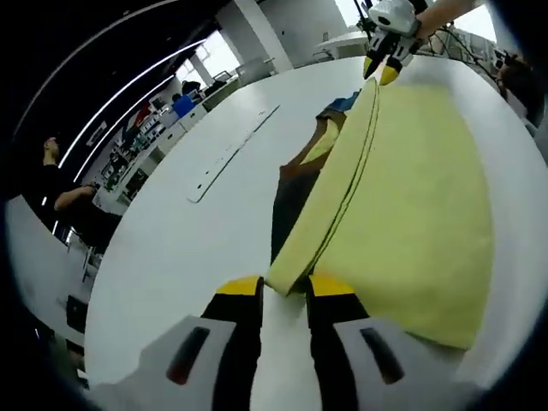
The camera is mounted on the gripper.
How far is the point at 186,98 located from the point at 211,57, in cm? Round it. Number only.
371
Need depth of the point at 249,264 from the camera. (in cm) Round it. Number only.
17
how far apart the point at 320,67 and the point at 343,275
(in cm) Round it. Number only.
69
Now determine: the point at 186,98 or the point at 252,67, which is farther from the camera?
point at 252,67
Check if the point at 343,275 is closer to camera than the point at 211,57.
yes
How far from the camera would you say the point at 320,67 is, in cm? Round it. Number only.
53
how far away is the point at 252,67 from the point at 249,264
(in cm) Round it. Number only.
295
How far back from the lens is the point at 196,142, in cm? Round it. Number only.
54
